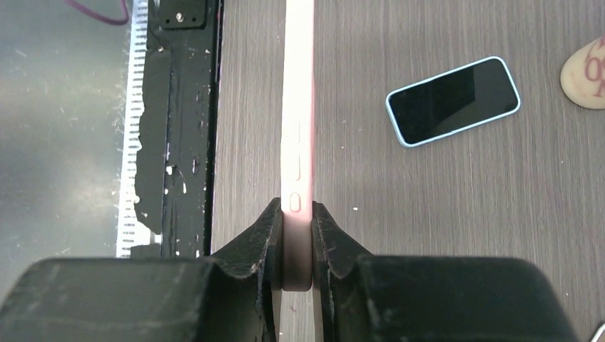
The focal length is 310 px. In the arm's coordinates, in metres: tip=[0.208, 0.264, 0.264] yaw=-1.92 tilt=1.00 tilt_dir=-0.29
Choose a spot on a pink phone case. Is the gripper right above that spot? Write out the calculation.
Pink phone case: at (297, 106)
Going straight down, the gripper lands at: (297, 206)
Gap right in the image ≈ 0.003 m
Gap up in the image ≈ 0.039 m
Image right, in the arm's axes = (cos(yaw), sin(yaw)) = (cos(-1.92), sin(-1.92)) = (-0.342, -0.940)
Image up, in the arm's axes = (-sin(yaw), cos(yaw)) = (0.940, -0.342)
Move = gap right · image right + gap up · image up = 0.003 · (-0.342, -0.940) + 0.039 · (0.940, -0.342) = (0.036, -0.016) m
New position = tip + move = (0.208, 0.264) + (0.036, -0.016) = (0.244, 0.248) m
Length of the move = √(0.036² + (-0.016)²) = 0.039 m
Lined up (within 0.02 m)? 0.039 ≥ 0.02, so no
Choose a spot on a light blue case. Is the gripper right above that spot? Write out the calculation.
Light blue case: at (494, 57)
Going straight down, the gripper lands at: (297, 206)
Gap right in the image ≈ 0.217 m
Gap up in the image ≈ 0.184 m
Image right, in the arm's axes = (cos(yaw), sin(yaw)) = (cos(-1.92), sin(-1.92)) = (-0.342, -0.940)
Image up, in the arm's axes = (-sin(yaw), cos(yaw)) = (0.940, -0.342)
Move = gap right · image right + gap up · image up = 0.217 · (-0.342, -0.940) + 0.184 · (0.940, -0.342) = (0.099, -0.267) m
New position = tip + move = (0.208, 0.264) + (0.099, -0.267) = (0.307, -0.003) m
Length of the move = √(0.099² + (-0.267)²) = 0.285 m
Lined up (within 0.02 m)? 0.285 ≥ 0.02, so no
